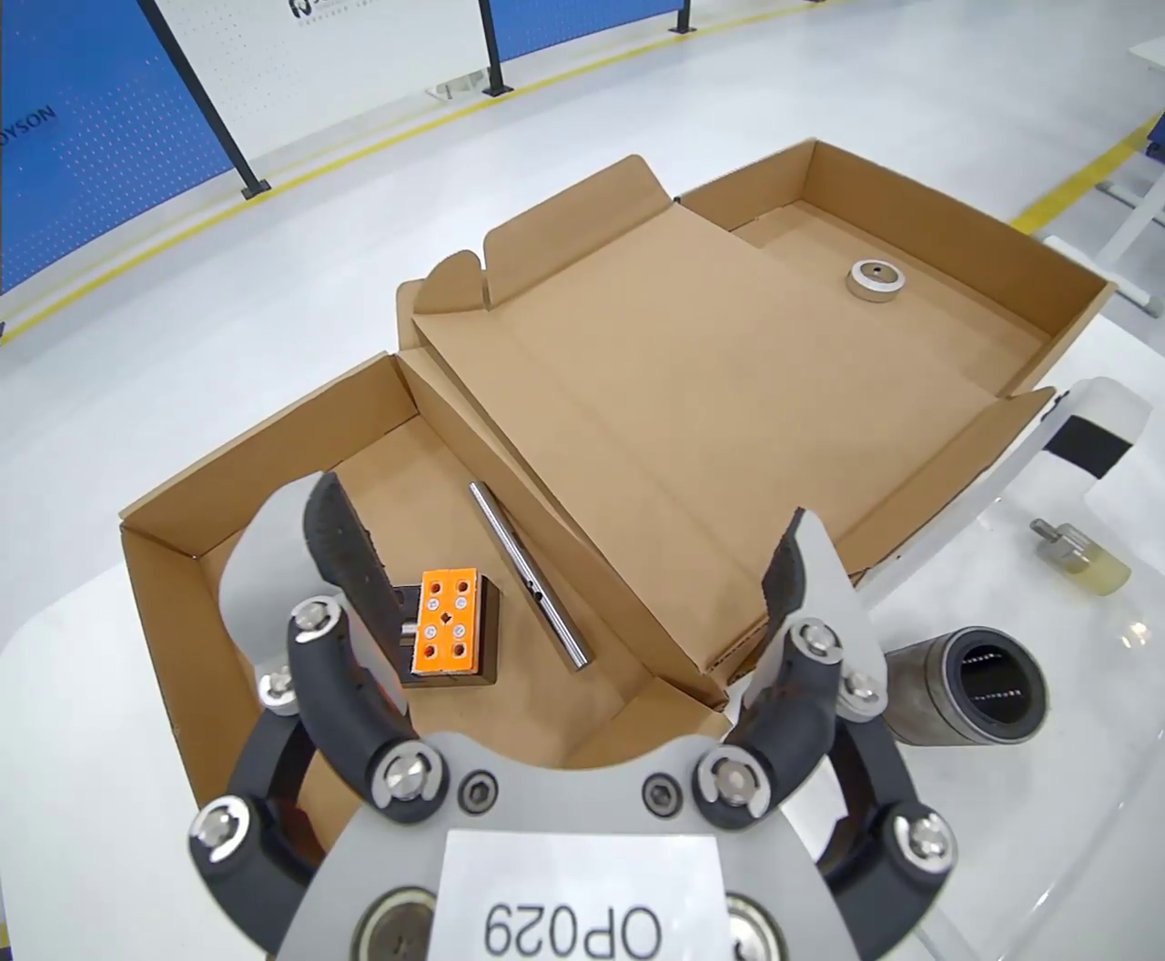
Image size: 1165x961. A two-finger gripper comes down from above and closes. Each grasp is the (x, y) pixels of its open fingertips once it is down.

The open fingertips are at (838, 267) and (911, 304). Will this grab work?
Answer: Yes

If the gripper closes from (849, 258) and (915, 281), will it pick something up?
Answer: No

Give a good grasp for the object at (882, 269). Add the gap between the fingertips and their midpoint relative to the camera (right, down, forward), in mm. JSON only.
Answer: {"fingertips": [[837, 273], [908, 298]], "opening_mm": 70, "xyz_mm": [300, -198, 411]}

